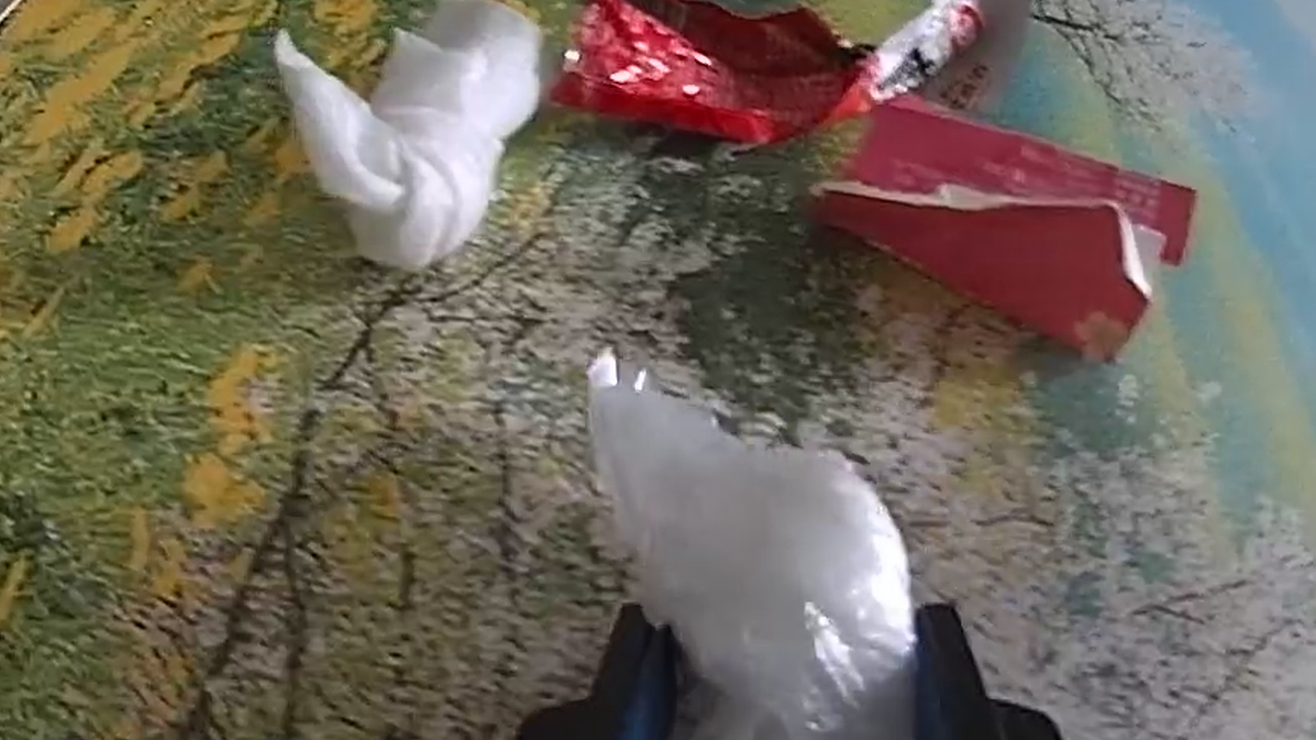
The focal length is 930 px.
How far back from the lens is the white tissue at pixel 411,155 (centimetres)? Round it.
Around 15 cm.
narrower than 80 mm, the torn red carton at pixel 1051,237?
yes
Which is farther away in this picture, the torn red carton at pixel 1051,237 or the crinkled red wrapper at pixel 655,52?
The crinkled red wrapper, it's more distant.
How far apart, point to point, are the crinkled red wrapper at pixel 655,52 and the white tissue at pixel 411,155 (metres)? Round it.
My estimate is 0.07 m.
